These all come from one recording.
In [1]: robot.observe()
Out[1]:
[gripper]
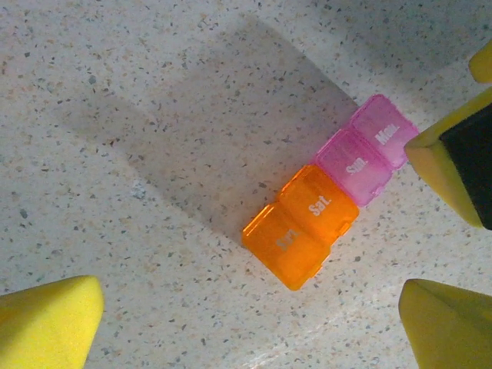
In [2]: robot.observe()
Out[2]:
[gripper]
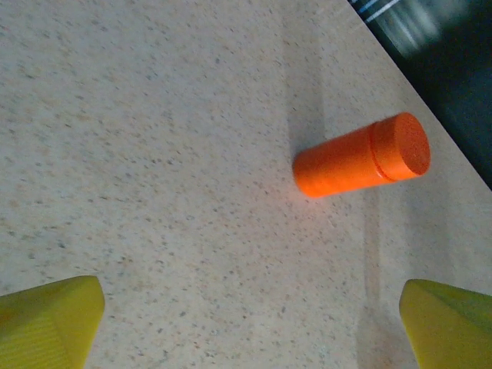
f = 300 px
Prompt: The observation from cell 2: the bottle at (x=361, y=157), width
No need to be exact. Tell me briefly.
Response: Close to 5 centimeters.

